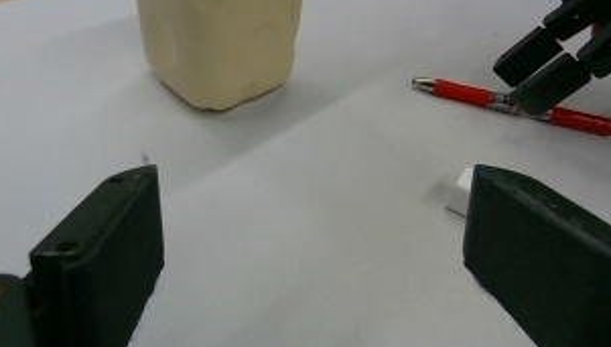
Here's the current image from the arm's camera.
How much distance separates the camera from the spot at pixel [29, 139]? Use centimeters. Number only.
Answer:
24.6
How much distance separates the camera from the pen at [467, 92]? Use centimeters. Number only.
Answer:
32.1
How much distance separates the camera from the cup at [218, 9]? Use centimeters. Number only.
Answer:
22.3
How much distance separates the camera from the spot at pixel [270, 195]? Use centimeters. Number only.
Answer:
24.2
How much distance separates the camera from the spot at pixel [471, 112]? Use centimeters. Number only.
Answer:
32.2
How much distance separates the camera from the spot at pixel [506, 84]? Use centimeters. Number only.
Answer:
35.4
